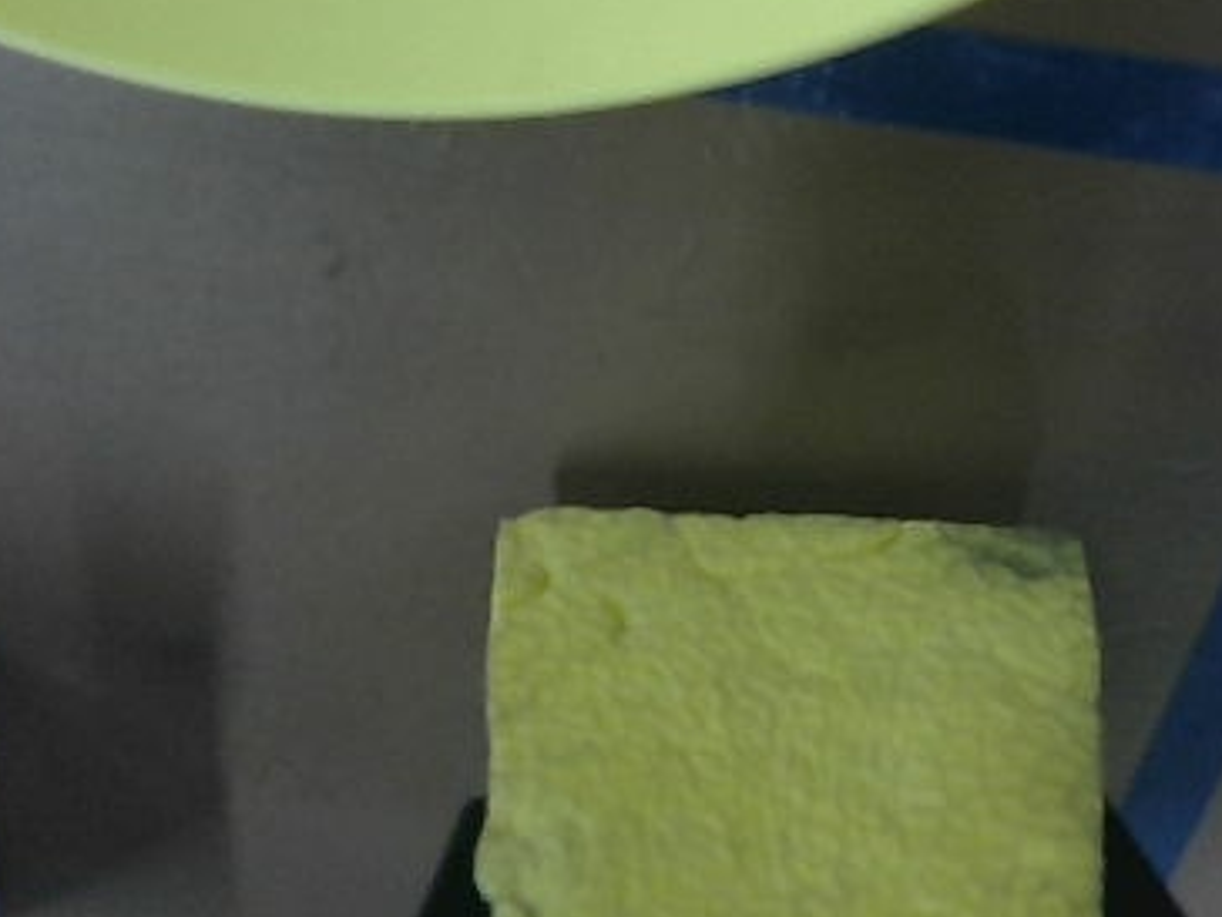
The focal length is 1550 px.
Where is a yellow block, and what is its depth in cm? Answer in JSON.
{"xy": [787, 801], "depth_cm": 13.1}
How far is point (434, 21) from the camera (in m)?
0.123
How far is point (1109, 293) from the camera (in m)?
0.151
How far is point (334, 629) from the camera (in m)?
0.184
